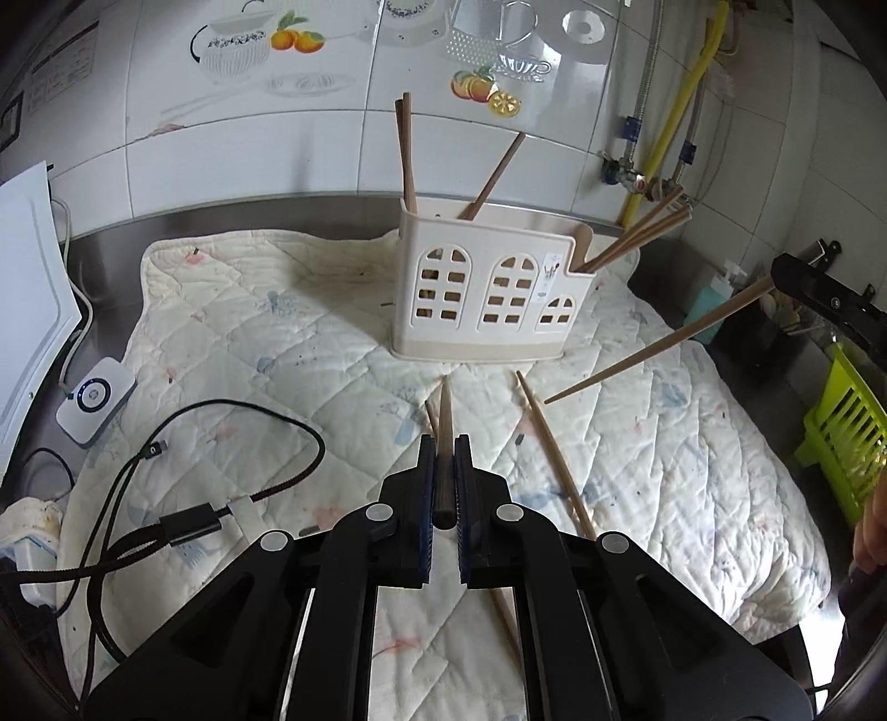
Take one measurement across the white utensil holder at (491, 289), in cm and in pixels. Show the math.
Real span ≈ 15.5 cm
Opposite edges: (489, 361), (499, 206)
Span in the image = sqrt((499 - 489)^2 + (361 - 206)^2) = 155 px
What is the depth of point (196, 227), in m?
0.32
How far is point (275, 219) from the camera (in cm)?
35.1
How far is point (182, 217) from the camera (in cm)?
30.3
